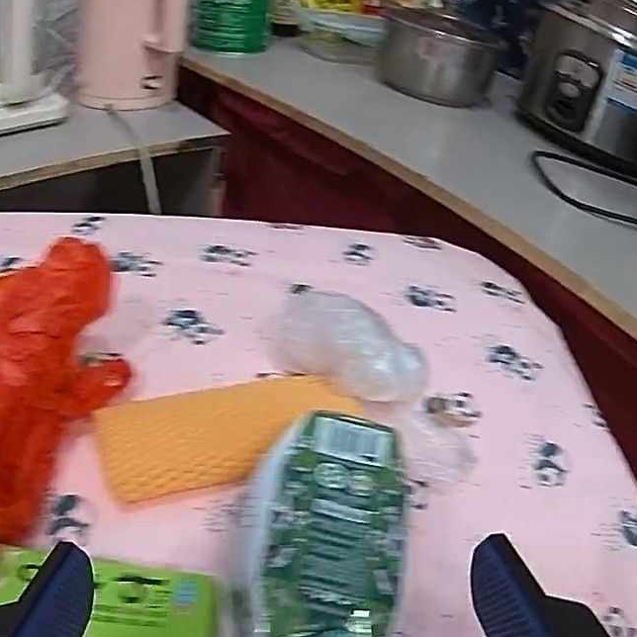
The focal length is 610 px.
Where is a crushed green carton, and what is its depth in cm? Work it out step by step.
Location: (326, 530)
Opposite edges: (232, 552), (403, 574)
Span in pixels = √((403 − 232)² + (574 − 552)²) = 172 px
True span ≈ 7.2 cm
Depth = focal length × true span / span in pixels = 610 × 7.2 / 172 = 25.5 cm
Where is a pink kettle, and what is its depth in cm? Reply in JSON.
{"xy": [134, 21], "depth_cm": 66.8}
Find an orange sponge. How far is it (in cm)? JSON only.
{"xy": [208, 436], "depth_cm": 30.1}
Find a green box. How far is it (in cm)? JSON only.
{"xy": [119, 614], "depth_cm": 21.7}
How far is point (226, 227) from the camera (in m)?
0.49
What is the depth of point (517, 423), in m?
0.36
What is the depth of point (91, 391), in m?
0.31
